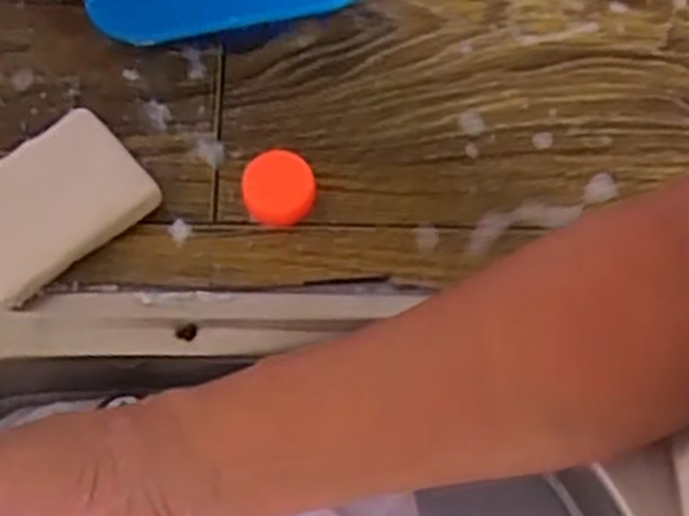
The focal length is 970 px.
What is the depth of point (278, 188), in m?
0.406
